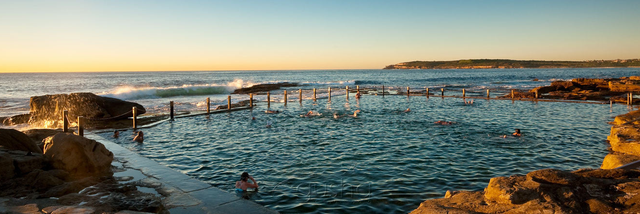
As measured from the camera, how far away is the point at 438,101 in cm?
3295

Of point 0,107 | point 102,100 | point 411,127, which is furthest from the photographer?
point 0,107

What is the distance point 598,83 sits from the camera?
40478 mm

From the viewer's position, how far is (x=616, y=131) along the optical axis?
13116mm

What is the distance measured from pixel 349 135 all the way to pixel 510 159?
710cm

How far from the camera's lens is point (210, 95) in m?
51.2

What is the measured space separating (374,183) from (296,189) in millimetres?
2133

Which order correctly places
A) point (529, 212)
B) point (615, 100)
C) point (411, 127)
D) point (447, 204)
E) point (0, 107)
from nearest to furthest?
1. point (529, 212)
2. point (447, 204)
3. point (411, 127)
4. point (615, 100)
5. point (0, 107)

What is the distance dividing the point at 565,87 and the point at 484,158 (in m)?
36.5

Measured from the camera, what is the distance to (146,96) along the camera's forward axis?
150 feet

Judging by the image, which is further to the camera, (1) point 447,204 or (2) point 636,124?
(2) point 636,124

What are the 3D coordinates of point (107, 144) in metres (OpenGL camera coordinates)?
(-9.23, -1.62, -15.08)

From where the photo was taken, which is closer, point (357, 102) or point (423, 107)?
point (423, 107)

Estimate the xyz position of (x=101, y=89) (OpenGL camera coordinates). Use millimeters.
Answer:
(-43434, 3569, -69041)

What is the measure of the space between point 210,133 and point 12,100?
123ft

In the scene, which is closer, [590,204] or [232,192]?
[590,204]

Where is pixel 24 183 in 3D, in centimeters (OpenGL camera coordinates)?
(-708, -184, -838)

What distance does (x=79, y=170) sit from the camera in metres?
9.81

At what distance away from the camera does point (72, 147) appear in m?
9.87

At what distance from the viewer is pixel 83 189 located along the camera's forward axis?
8586 mm

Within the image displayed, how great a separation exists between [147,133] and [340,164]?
11837 mm

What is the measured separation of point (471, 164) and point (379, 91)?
124 ft

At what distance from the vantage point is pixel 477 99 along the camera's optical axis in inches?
1314
